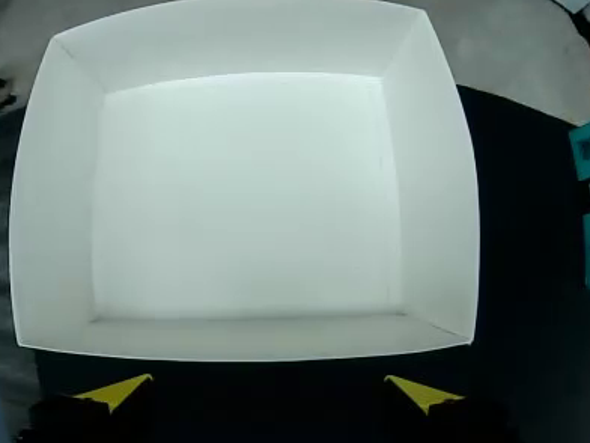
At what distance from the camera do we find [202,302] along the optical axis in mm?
330

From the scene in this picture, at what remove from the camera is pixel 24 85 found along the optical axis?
0.317 metres

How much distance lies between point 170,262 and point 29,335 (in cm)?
17.6

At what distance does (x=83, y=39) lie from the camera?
23.9cm

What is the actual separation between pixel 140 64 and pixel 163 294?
0.898ft

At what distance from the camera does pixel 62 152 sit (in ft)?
0.874

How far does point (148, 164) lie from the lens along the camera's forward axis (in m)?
0.343

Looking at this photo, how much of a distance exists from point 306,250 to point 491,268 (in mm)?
255

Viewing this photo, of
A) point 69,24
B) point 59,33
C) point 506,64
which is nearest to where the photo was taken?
point 59,33

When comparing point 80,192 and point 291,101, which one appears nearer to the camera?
point 80,192

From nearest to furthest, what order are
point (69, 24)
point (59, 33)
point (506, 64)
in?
point (59, 33)
point (69, 24)
point (506, 64)

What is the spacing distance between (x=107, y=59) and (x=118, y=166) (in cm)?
13.4

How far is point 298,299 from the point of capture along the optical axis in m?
0.339

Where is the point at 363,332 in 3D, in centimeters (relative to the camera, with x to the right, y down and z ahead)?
(6.1, 9.6, 26.3)

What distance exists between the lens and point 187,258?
33.4 centimetres

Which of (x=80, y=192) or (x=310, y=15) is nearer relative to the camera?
(x=310, y=15)

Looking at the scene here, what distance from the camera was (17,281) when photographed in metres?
0.187

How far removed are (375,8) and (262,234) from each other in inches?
10.45

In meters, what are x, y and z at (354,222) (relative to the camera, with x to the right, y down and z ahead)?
(0.067, 0.000, 0.355)

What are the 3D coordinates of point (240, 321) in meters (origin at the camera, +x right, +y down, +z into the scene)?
(-0.058, 0.105, 0.320)

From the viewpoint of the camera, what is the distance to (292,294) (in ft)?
1.113

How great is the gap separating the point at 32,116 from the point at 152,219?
0.181 meters

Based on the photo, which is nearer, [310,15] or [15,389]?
[310,15]
